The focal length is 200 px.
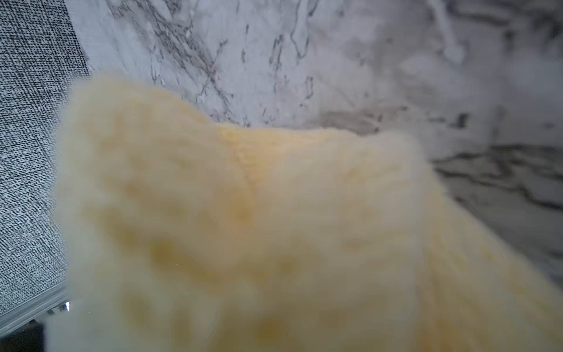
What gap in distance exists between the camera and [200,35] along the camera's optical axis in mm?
101

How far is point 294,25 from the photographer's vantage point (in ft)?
0.216

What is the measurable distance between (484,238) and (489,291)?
0.56 inches

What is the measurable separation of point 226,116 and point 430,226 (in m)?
0.100

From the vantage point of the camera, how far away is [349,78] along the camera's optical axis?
0.197ft

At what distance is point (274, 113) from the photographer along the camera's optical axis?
86 mm

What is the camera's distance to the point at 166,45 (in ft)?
0.413

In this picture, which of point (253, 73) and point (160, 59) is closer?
point (253, 73)

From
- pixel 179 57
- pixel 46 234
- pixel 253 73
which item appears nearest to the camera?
pixel 253 73

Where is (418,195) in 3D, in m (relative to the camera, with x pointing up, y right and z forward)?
(-0.007, 0.048, 0.066)

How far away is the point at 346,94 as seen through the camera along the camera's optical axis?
0.063 metres

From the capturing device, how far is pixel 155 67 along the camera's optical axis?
0.476 ft

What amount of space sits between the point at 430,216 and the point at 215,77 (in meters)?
0.109

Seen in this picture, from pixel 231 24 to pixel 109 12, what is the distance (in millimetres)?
165

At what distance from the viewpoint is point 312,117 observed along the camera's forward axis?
7.4 centimetres

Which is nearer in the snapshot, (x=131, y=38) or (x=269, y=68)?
(x=269, y=68)

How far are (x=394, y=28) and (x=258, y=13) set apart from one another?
0.161ft

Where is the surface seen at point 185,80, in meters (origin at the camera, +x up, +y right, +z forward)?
(0.054, -0.057, 0.125)

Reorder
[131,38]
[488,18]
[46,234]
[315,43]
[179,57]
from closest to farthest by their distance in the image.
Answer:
[488,18]
[315,43]
[179,57]
[131,38]
[46,234]

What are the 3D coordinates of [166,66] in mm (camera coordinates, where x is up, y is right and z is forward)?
(68, -74, 135)

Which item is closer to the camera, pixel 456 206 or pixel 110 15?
pixel 456 206

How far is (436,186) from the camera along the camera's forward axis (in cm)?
6.5
